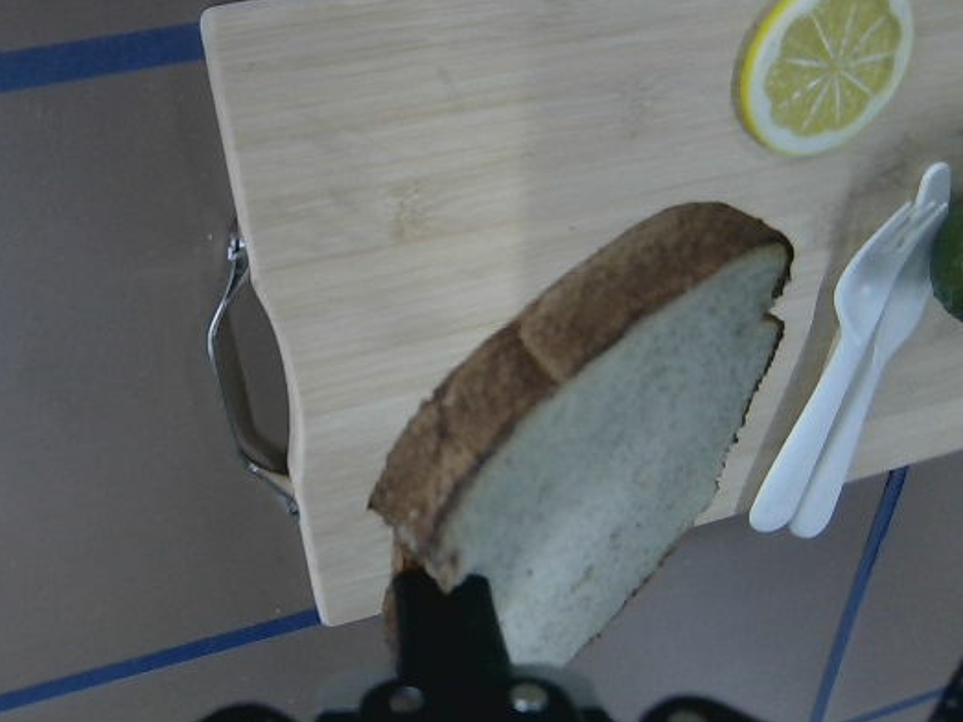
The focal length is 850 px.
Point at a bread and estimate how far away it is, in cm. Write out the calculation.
Position in the image: (564, 457)
Edges: (448, 588), (770, 228)
Size in the image = √((770 − 448)² + (588 − 228)²) = 483 px
Physical size ≈ 9.4 cm
Distance = focal length × physical size ÷ size in the image = 850 × 9.4 ÷ 483 = 16.5 cm
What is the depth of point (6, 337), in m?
0.260
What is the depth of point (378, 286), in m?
0.266
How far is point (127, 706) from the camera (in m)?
0.357
